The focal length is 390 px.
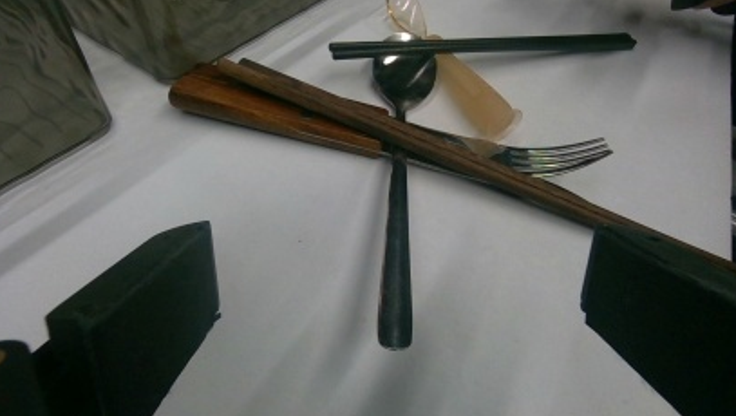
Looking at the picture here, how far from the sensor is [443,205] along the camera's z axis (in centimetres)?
17.8

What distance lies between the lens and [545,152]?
0.202m

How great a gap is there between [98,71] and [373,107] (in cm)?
13.8

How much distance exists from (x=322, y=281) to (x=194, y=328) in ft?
0.240

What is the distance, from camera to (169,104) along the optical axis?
0.188 metres

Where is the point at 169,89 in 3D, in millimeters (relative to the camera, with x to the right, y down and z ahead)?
(-99, -59, 193)

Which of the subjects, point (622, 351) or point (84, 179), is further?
point (84, 179)

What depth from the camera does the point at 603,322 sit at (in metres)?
0.082

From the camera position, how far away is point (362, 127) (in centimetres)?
18.1

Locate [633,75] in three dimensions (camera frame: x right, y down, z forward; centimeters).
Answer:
(18.4, -9.2, 27.2)

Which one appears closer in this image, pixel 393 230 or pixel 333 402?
pixel 333 402

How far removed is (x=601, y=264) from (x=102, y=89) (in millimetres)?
217

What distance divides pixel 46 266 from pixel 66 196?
0.031m

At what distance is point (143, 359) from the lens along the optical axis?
0.204 feet

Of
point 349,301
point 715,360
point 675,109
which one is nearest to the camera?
point 715,360

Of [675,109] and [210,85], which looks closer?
[210,85]

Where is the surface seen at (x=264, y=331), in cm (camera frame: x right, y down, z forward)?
(-3.5, 4.2, 13.3)

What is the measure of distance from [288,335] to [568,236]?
0.430ft

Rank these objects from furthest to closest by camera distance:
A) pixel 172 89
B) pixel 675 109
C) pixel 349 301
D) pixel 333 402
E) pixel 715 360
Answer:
pixel 675 109 → pixel 172 89 → pixel 349 301 → pixel 333 402 → pixel 715 360

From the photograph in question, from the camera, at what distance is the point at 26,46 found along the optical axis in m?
0.128

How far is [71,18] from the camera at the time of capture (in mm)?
202

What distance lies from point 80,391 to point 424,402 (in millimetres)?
103

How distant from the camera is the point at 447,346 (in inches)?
5.54
